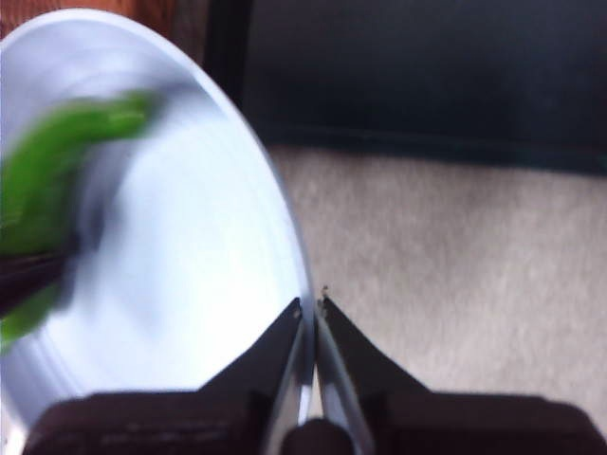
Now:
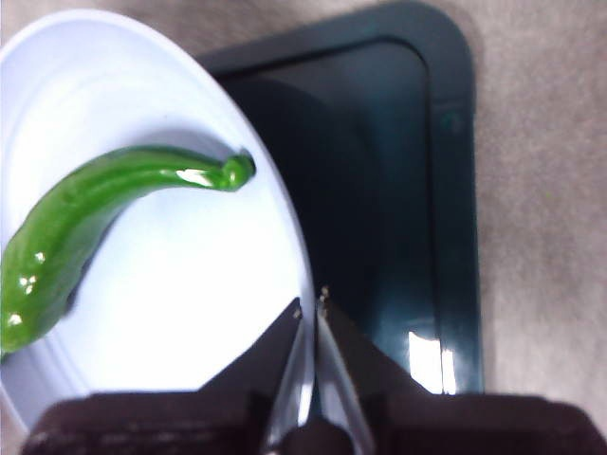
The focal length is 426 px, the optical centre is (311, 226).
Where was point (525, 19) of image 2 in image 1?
out of view
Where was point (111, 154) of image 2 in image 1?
out of view
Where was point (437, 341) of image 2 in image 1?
out of view
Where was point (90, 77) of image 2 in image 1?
out of view
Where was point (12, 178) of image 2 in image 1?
out of view
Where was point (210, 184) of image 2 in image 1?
out of view
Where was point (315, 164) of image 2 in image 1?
out of view
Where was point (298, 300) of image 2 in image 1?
on the gripper
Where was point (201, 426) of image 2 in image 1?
on the gripper
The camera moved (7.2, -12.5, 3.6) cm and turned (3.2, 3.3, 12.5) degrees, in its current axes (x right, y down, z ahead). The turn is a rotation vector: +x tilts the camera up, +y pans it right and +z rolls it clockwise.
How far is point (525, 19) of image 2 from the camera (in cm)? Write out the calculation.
Same point in image 1: out of view, so can't triangulate
Depth ≈ 12.5 cm
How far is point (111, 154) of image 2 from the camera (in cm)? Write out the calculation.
Same point in image 1: out of view, so can't triangulate
Depth ≈ 16.3 cm
